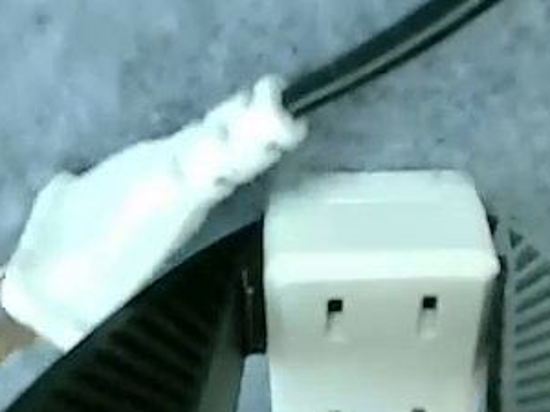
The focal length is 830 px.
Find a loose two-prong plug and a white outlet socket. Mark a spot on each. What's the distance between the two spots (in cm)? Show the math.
Loose two-prong plug: at (127, 231), depth ≈ 11.3 cm
White outlet socket: at (382, 323), depth ≈ 11.2 cm
Offset across the image ≈ 3.7 cm
Depth offset = 11.3 − 11.2 = 0.1 cm
Total distance = √(offset across the image² + depth offset²) = √(3.7² + 0.1²) = 3.7 cm
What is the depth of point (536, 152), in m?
0.120
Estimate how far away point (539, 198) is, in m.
0.125
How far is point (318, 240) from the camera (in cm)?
11.0
